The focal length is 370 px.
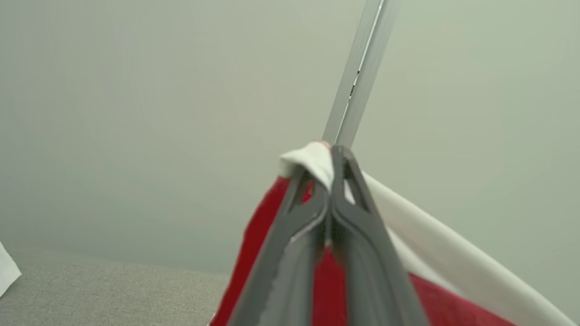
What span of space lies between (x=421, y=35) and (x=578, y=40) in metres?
0.461

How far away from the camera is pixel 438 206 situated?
35.83 inches

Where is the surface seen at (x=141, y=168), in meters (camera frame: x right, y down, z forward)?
(-0.292, 0.009, 0.741)

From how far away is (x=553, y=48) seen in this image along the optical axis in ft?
2.822

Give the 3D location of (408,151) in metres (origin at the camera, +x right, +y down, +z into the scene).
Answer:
(0.288, -0.029, 0.858)

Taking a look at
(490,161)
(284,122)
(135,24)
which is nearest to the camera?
(135,24)

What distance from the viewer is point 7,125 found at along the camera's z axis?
673mm

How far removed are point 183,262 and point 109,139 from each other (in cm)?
30.1

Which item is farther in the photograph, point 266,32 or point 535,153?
point 535,153

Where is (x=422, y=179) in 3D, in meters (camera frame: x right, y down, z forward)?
(0.330, 0.040, 0.886)

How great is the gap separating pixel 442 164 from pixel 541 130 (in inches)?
11.94

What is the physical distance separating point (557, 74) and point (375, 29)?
53.1cm

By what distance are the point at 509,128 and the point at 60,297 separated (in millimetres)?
974

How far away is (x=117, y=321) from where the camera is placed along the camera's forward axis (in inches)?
15.22

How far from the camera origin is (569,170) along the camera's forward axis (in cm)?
96.8

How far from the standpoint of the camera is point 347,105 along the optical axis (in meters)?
0.794

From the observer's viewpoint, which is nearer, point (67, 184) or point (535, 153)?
point (67, 184)

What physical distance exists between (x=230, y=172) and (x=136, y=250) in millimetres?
253

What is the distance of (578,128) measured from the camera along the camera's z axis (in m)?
0.938

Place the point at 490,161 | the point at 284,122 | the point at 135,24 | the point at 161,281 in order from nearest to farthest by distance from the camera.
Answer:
the point at 161,281 < the point at 135,24 < the point at 284,122 < the point at 490,161

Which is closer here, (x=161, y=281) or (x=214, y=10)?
(x=161, y=281)

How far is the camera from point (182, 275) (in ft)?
1.684

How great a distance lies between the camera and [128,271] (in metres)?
0.486
